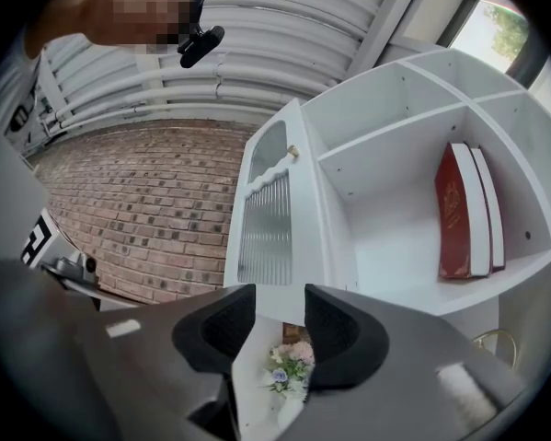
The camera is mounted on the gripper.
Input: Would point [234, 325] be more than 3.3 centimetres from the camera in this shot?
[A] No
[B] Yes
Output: B
